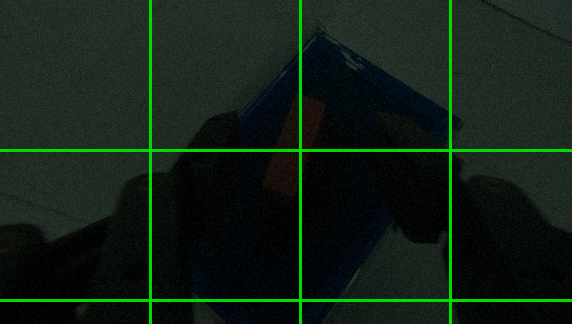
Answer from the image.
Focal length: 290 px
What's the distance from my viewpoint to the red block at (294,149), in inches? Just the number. 3.5
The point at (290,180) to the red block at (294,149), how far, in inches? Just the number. 0.4
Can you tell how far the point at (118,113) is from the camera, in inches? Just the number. 6.2
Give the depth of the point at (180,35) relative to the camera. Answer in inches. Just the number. 6.7
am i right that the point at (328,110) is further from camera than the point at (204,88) nope
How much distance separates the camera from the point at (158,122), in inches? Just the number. 6.2
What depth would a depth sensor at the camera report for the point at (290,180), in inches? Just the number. 3.4
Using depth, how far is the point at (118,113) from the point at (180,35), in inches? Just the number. 2.3
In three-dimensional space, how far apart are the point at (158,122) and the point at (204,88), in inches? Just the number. 1.2
